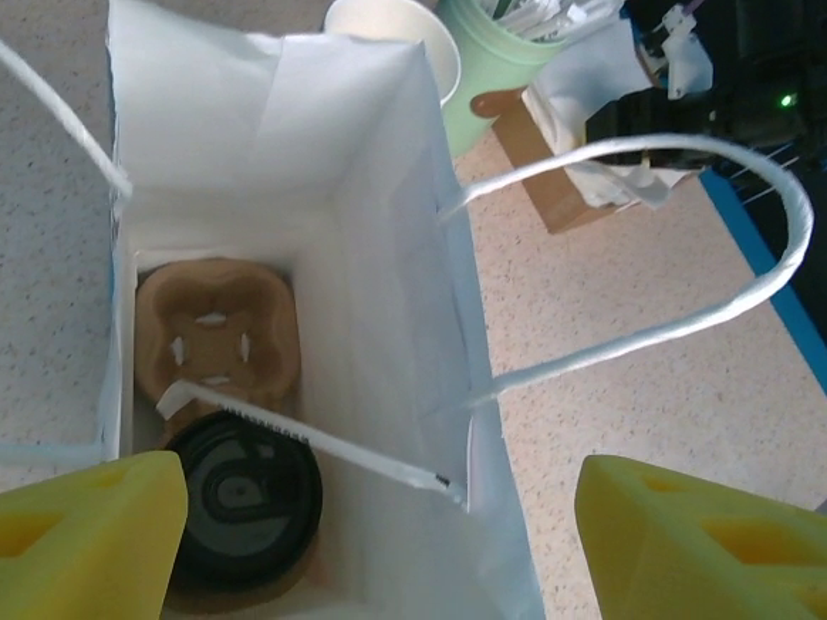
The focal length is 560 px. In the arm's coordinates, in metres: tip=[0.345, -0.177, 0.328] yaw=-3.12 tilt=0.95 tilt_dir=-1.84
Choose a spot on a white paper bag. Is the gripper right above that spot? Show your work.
White paper bag: at (274, 124)
Where the gripper would land: (224, 507)
Offset right in the picture: about -0.010 m (as if seen from straight overhead; perspective puts the point's pixel right of the landing spot)
Offset up in the picture: about 0.145 m
Picture right, in the arm's axes = (cos(yaw), sin(yaw)) = (cos(-3.12), sin(-3.12)) = (-1.000, -0.022)
Picture up, in the arm's axes = (-sin(yaw), cos(yaw)) = (0.022, -1.000)
Move = offset right * picture right + offset up * picture up = -0.010 * (-1.000, -0.022) + 0.145 * (0.022, -1.000) = (0.013, -0.145) m
New position = tip + move = (0.345, -0.177) + (0.013, -0.145) = (0.358, -0.322) m
Length of the move = sqrt(0.013^2 + (-0.145)^2) = 0.146 m
Lined up (within 0.02 m)? 0.146 >= 0.02, so no
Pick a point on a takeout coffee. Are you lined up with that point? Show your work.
Takeout coffee: at (247, 518)
Where the gripper would land: (224, 507)
Offset right in the picture: about 0.012 m
Offset up in the picture: about -0.005 m
Picture right, in the arm's axes = (cos(yaw), sin(yaw)) = (cos(-3.12), sin(-3.12)) = (-1.000, -0.022)
Picture up, in the arm's axes = (-sin(yaw), cos(yaw)) = (0.022, -1.000)
Move = offset right * picture right + offset up * picture up = 0.012 * (-1.000, -0.022) + (-0.005) * (0.022, -1.000) = (-0.012, 0.005) m
New position = tip + move = (0.345, -0.177) + (-0.012, 0.005) = (0.333, -0.172) m
Length of the move = sqrt((-0.012)^2 + 0.005^2) = 0.013 m
Lined up (within 0.02 m)? 0.013 < 0.02, so yes
